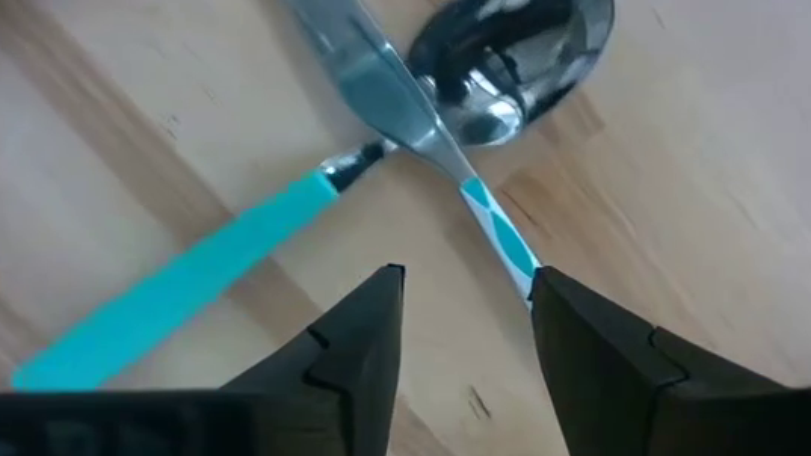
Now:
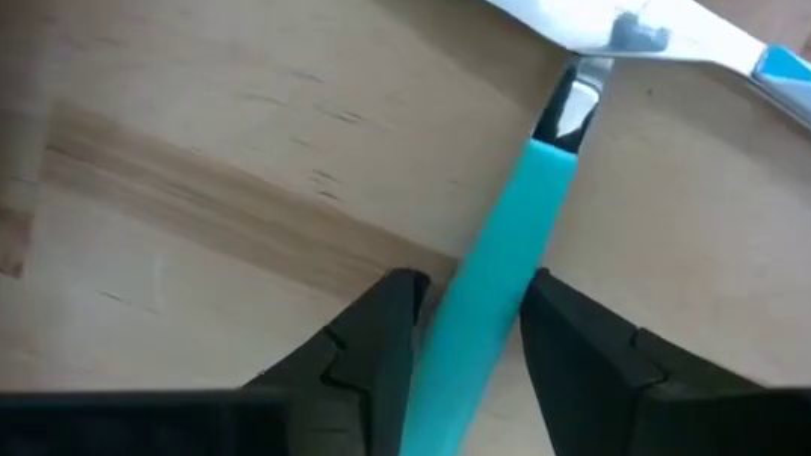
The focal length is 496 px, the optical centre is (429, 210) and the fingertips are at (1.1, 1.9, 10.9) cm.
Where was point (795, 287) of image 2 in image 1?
[449, 341]
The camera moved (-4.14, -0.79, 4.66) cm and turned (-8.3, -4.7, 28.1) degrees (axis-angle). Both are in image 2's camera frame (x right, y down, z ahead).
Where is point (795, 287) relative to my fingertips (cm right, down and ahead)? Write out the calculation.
In image 1: (449, 341)
Lens distortion: small
Without the rotation = (449, 341) rotated by (8.3, 4.7, -28.1) degrees = (529, 236)
Parallax in x = 529 - 795 = -266 px
Pixels from centre = 529 - 429 = 100 px
Depth = (focal length * move right - pixels from centre * move ahead) / parallax = (496 * (-4.14) - 100 * 4.66) / (-266) = (-2053.44 - 466) / (-266) = -2519.44 / (-266) = 9.5 cm
Right of the camera = (x - centre x) * depth / focal length = (795 - 429) * 9.5 / 496 = 7.0 cm
Down from the camera = (y - centre y) * depth / focal length = (287 - 210) * 9.5 / 496 = 1.5 cm
From the fingertips = (right, down, depth) - fingertips = (7.0, 1.5, 9.5) - (1.1, 1.9, 10.9) = (5.9, -0.4, -1.4) cm
Would closing now pinch that exact spot? no
